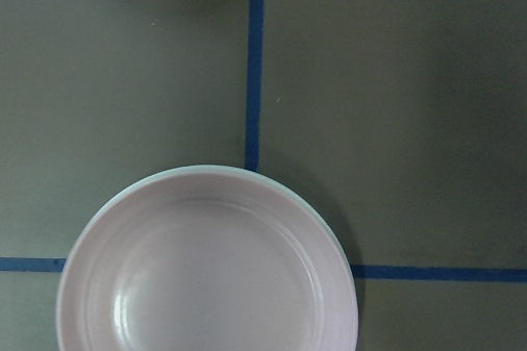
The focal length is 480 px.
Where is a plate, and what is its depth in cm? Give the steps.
Pixel: (207, 308)
Endpoints: (56, 316), (356, 316)
Span in pixels = 356 - 56 = 300 px
Real span ~ 21.3 cm
Depth = focal length * real span / span in pixels = 480 * 21.3 / 300 = 34.1 cm
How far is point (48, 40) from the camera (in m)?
0.343
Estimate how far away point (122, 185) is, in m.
0.359
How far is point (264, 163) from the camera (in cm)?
35.5
